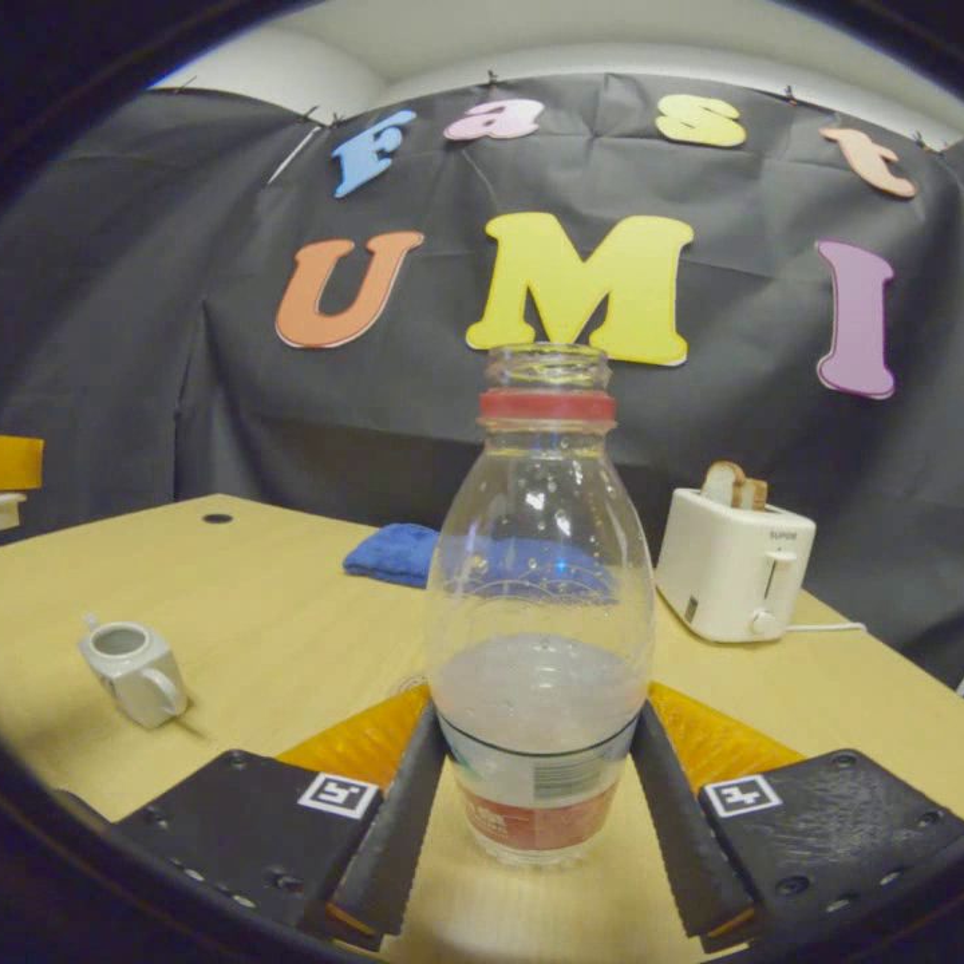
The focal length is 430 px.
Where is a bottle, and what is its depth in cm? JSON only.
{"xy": [542, 567], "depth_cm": 9.2}
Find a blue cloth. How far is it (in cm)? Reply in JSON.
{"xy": [394, 553], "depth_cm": 51.7}
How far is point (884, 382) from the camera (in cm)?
47.0
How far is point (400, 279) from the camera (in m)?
0.678
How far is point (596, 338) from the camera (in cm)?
60.0
